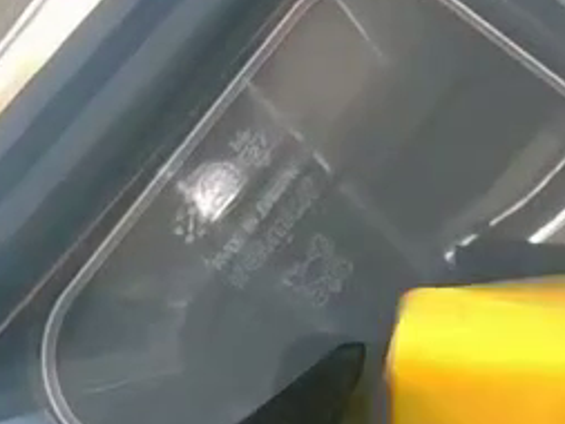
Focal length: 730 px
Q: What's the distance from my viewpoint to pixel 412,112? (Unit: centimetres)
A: 15.8 cm
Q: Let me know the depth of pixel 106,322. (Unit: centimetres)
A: 17.6 cm
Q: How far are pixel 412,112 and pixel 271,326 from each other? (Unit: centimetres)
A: 5.6 cm
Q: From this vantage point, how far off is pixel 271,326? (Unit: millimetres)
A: 163 mm
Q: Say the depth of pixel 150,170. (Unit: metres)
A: 0.176 m
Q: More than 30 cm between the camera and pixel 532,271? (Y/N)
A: N
